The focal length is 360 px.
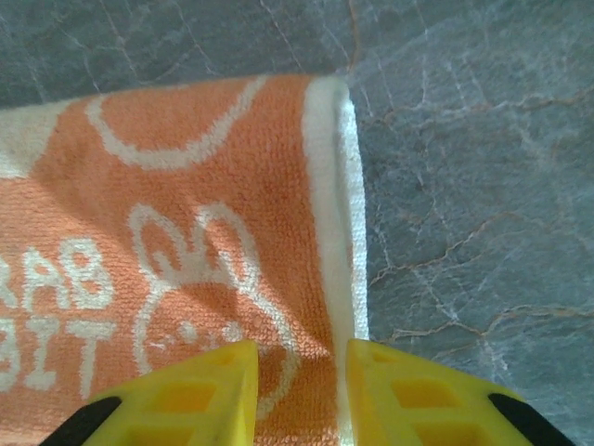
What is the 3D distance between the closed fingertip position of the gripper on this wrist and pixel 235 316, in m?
0.022

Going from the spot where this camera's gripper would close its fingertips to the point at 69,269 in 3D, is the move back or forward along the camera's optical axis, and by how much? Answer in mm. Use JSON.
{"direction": "forward", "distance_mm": 18}

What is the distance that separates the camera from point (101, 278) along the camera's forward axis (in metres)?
0.110

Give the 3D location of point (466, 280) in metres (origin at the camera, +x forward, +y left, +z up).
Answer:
(0.098, -0.045, -0.016)

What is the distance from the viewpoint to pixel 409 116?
95 millimetres

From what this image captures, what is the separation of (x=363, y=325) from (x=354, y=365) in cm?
2.0

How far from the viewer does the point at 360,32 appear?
0.309 feet

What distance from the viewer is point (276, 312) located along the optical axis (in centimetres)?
9.9

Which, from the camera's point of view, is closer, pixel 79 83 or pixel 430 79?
pixel 430 79

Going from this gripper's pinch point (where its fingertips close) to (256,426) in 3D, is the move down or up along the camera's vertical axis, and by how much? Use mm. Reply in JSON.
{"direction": "down", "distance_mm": 24}

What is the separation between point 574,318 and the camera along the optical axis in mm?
93

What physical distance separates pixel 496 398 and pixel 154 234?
0.090 metres

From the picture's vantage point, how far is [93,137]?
0.332 feet

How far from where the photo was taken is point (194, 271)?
0.338 ft

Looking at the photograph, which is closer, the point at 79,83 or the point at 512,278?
the point at 512,278

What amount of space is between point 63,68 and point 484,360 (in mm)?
157

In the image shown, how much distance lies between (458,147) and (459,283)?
0.037m

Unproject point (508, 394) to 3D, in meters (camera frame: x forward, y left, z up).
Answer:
(0.064, -0.037, -0.031)

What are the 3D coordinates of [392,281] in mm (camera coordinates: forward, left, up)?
(103, -26, -17)

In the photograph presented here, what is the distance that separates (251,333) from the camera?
0.334 feet

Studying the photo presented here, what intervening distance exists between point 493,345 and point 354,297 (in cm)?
4.2

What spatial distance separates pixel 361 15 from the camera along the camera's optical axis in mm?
93

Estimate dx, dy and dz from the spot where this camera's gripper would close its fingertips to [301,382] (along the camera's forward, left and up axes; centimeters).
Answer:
(0.7, 0.0, -1.0)

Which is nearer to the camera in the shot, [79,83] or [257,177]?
[257,177]

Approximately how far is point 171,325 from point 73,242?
0.128 feet
